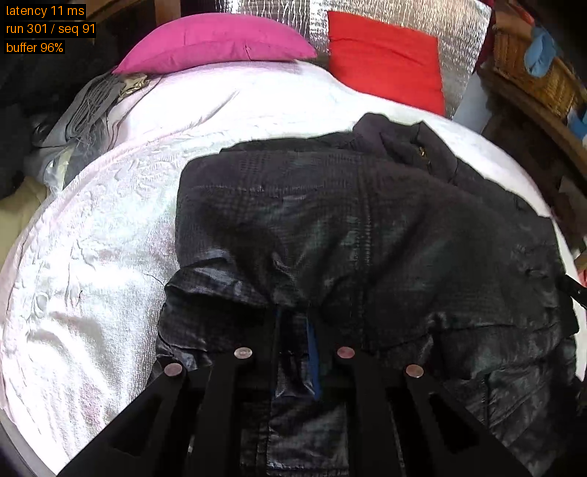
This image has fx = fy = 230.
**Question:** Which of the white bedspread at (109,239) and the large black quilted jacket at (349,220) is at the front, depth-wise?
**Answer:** The large black quilted jacket is closest.

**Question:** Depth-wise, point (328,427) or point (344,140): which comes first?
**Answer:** That would be point (328,427).

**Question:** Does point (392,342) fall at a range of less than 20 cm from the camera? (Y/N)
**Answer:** Y

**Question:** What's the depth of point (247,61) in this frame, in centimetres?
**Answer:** About 31.5 cm from the camera.

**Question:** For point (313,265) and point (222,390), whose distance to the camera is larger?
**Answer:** Point (313,265) is more distant.

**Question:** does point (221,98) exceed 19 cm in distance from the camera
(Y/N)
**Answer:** Y

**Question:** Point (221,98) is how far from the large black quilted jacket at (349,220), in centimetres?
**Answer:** Looks like 34.5 cm.

